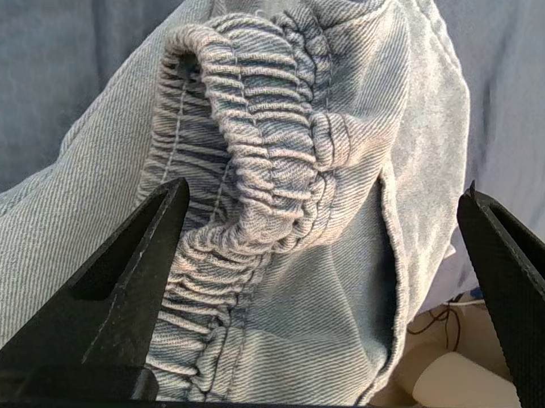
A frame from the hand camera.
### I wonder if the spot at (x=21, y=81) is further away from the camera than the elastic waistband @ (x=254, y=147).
Yes

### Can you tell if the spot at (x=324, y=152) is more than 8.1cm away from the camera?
Yes

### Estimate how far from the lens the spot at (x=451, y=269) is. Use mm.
368mm

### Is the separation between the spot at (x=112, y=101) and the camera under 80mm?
No

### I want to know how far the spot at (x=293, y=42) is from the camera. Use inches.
4.9in

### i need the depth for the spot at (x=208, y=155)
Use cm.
13.4cm

